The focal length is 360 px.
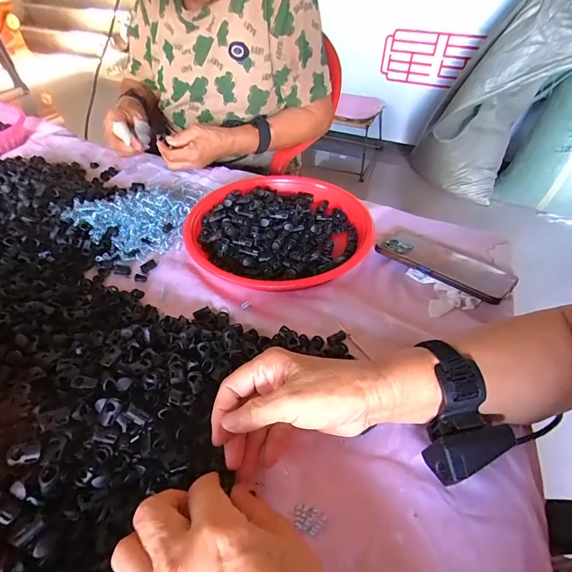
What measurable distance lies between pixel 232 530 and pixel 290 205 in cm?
40.9

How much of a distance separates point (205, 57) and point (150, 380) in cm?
62.8

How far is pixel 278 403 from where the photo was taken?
24.8cm

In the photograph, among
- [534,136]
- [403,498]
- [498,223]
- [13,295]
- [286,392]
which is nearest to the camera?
[286,392]

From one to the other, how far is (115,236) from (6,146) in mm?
448

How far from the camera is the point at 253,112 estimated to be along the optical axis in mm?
712

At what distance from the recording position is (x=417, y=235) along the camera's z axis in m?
0.511

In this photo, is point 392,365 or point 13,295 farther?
point 13,295

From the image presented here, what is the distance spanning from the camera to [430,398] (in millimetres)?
277

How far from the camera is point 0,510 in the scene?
224 millimetres

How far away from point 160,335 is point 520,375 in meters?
0.327

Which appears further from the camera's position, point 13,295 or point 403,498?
point 13,295

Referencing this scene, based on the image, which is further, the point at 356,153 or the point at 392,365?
the point at 356,153

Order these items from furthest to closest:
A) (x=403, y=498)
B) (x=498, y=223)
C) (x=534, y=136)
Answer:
(x=498, y=223) > (x=534, y=136) > (x=403, y=498)

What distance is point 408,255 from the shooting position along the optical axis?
18.05 inches

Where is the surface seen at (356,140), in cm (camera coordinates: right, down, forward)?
(38.3, -79.3, 194.3)

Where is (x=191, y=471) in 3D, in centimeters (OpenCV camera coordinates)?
(-7.4, 14.5, 27.8)

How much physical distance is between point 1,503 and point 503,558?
341 mm

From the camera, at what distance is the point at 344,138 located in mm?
1934

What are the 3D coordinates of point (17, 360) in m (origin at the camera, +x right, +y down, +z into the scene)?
(-0.236, 0.066, 0.313)

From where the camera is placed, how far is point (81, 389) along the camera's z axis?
0.288 metres

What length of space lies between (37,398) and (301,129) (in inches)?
24.95

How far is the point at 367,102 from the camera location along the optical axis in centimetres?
172.2
